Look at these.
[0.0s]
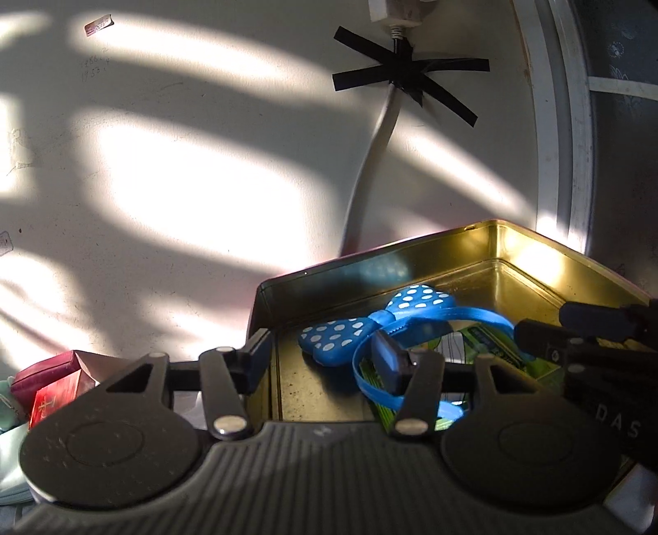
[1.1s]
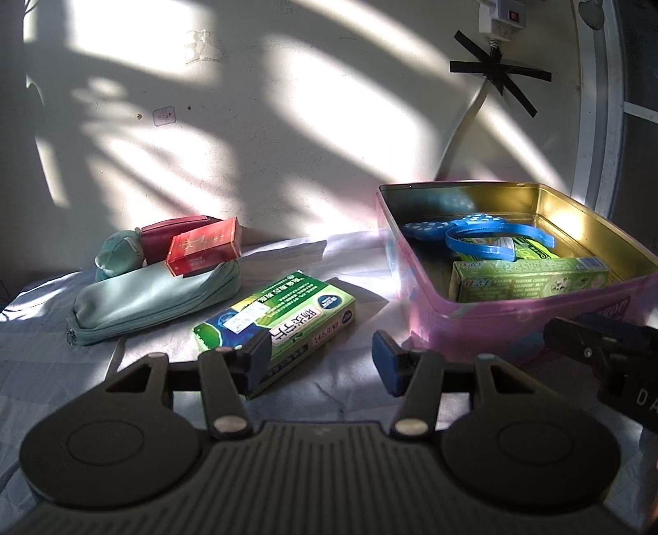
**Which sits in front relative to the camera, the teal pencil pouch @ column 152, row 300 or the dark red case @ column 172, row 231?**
The teal pencil pouch

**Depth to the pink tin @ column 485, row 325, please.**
0.177m

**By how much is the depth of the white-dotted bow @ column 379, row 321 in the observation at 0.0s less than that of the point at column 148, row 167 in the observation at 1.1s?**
0.104m

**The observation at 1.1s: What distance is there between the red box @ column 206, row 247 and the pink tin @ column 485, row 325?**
0.280m

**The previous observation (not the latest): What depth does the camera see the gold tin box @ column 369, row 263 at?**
0.334m

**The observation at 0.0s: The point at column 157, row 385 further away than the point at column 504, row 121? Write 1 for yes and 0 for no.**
0

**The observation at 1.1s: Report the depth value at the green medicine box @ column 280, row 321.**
0.245m

